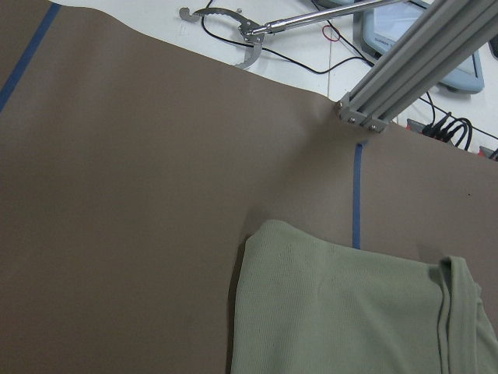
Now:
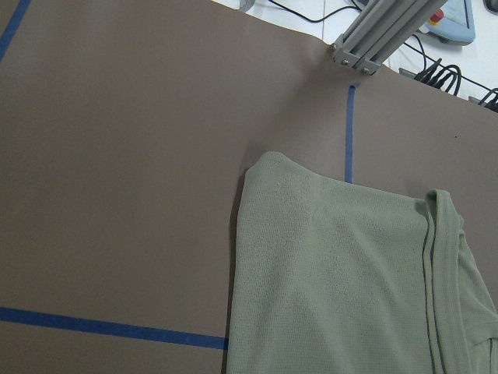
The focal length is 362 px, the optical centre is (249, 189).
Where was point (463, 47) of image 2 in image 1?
[472, 96]
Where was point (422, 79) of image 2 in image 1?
[432, 131]
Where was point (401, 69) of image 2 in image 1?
[409, 120]
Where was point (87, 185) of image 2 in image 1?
[77, 260]
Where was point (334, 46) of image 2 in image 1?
[340, 103]
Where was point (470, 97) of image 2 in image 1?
[481, 148]
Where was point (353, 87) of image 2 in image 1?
[360, 145]
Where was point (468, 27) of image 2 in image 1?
[477, 76]
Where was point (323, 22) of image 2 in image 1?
[328, 74]
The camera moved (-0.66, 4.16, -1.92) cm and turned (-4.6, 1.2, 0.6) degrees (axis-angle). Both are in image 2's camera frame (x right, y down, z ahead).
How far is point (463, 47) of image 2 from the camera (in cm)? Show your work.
Same point in image 1: (472, 96)
Lens distortion: small
Corrected for the turn = (472, 96) rotated by (4.6, -1.2, -0.6) degrees = (466, 63)
Disparity in y = 63 − 47 = 16 px
Pixels from centre = 63 − 189 = -126 px
Depth = (focal length × move down − pixels from centre × move ahead) ÷ disparity = (362 × 4.16 − (-126) × (-1.92)) ÷ 16 = (1505.92 − 241.92) ÷ 16 = 1264 ÷ 16 = 79.0 cm
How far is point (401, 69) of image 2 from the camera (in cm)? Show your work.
Same point in image 1: (409, 120)
Lens distortion: small
Corrected for the turn = (409, 120) rotated by (4.6, -1.2, -0.6) degrees = (402, 88)
Disparity in y = 88 − 69 = 19 px
Pixels from centre = 88 − 189 = -101 px
Depth = (focal length × move down − pixels from centre × move ahead) ÷ disparity = (362 × 4.16 − (-101) × (-1.92)) ÷ 19 = (1505.92 − 193.92) ÷ 19 = 1312 ÷ 19 = 69.1 cm
